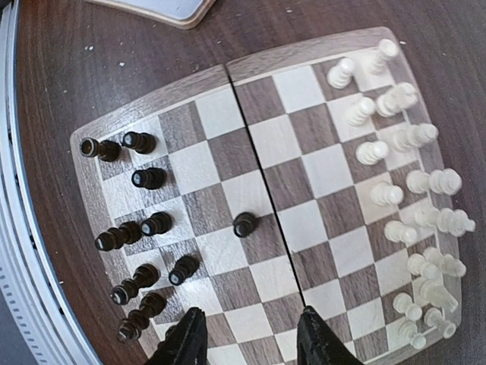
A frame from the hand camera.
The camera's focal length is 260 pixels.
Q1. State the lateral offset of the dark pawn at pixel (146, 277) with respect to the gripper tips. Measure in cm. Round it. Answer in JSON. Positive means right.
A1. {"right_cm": -7}

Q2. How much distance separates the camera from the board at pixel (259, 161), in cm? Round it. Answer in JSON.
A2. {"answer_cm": 17}

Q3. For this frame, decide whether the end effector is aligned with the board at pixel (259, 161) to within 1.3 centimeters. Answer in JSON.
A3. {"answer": false}

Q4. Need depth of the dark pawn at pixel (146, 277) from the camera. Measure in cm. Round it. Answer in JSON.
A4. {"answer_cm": 16}

